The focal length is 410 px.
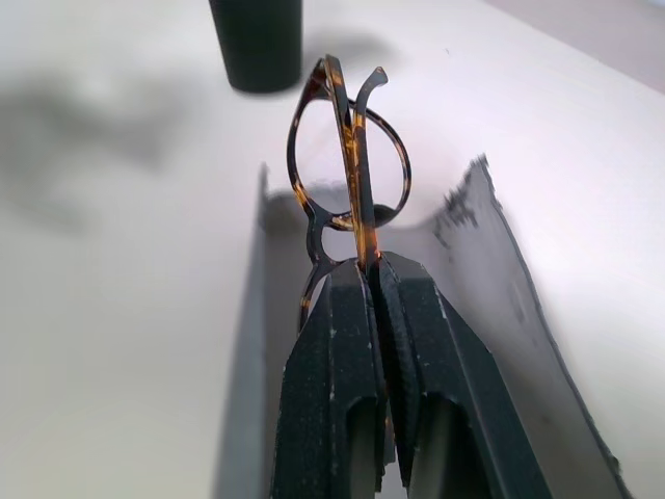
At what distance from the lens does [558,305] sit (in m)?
0.18

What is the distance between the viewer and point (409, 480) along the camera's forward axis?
6.6 cm

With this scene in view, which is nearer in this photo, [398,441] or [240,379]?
[398,441]

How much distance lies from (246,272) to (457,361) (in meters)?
0.14

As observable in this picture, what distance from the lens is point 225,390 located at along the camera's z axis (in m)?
0.16

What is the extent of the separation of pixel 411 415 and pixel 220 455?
0.11m

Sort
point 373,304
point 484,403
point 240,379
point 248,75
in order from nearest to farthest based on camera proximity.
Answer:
point 484,403, point 373,304, point 240,379, point 248,75

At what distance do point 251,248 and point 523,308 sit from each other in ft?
0.41

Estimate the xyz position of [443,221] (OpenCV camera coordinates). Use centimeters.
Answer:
(6.0, -1.3, 21.4)

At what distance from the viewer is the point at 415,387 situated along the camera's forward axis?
0.06 meters

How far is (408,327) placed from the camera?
0.07m

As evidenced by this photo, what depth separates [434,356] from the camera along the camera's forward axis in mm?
63

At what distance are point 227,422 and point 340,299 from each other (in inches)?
4.06

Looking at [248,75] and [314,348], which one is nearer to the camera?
[314,348]

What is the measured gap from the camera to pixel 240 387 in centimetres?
16.1

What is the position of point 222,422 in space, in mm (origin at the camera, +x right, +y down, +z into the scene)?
(-39, 65, 151)

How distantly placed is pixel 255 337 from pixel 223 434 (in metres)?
0.04

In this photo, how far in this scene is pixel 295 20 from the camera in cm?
29.6

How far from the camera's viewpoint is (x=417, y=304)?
0.07 m

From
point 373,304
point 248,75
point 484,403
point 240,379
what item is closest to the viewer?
point 484,403

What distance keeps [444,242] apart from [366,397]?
156mm

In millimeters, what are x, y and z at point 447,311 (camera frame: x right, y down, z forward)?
(21, 11, 72)
